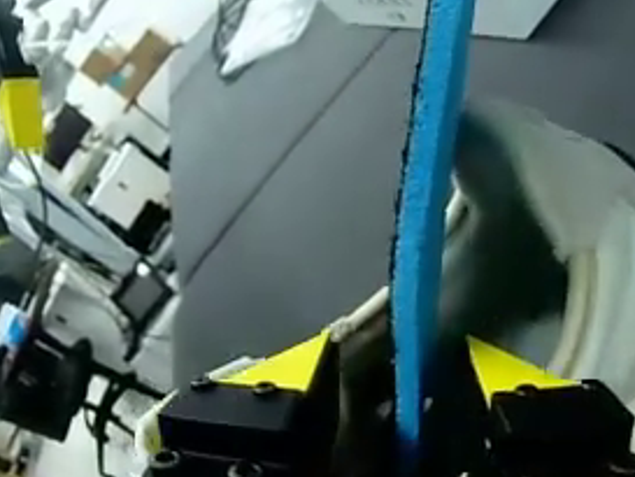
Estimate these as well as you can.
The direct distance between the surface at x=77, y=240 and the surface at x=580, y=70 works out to 212 cm.
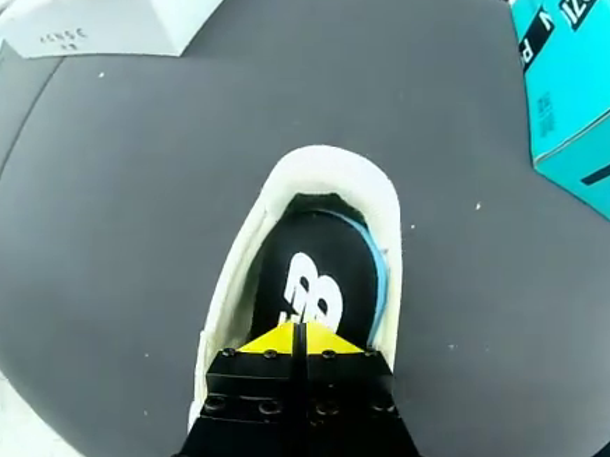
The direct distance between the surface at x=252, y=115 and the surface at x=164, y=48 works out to 13 cm.
